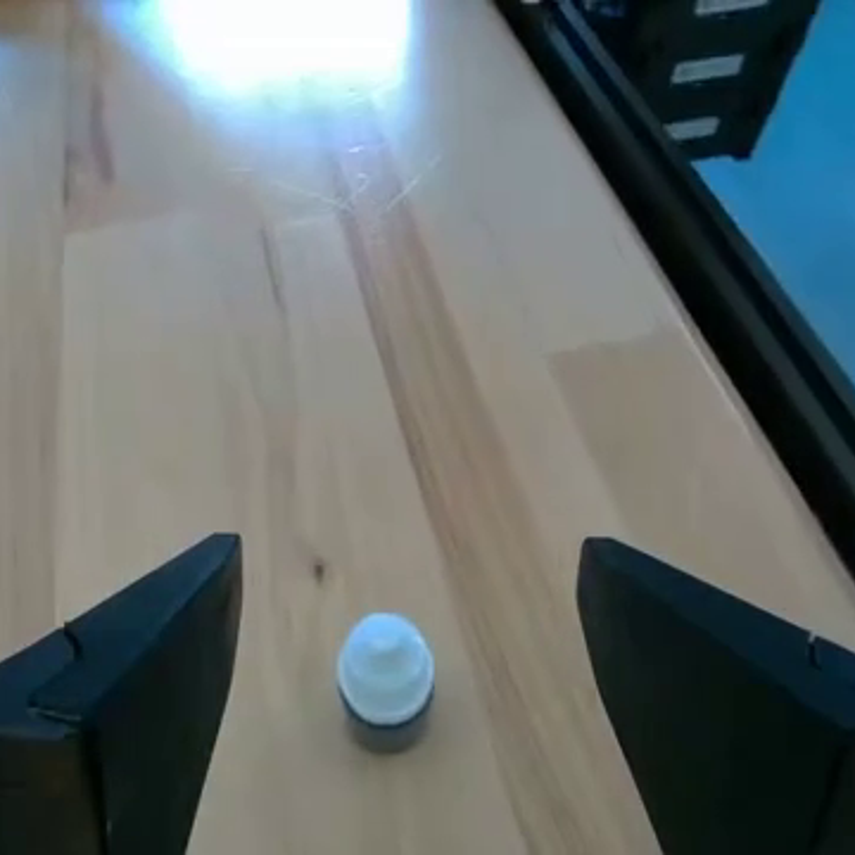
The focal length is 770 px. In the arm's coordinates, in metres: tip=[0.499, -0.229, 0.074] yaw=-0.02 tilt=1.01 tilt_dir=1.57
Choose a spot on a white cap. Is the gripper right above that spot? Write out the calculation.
White cap: pixel (385, 666)
Going straight down, the gripper lands at: (401, 649)
Gap right in the picture ~ -0.003 m
Gap up in the picture ~ -0.002 m
Picture right, in the arm's axes = (cos(yaw), sin(yaw)) = (cos(-0.02), sin(-0.02)) = (1.000, -0.020)
Picture up, in the arm's axes = (-sin(yaw), cos(yaw)) = (0.020, 1.000)
Move = gap right * picture right + gap up * picture up = -0.003 * (1.000, -0.020) + (-0.002) * (0.020, 1.000) = (-0.003, -0.002) m
Target = tip + move = (0.499, -0.229) + (-0.003, -0.002) = (0.496, -0.231) m
Distance to move = sqrt((-0.003)**2 + (-0.002)**2) = 0.004 m
Lined up (within 0.02 m)? 0.004 < 0.02, so yes
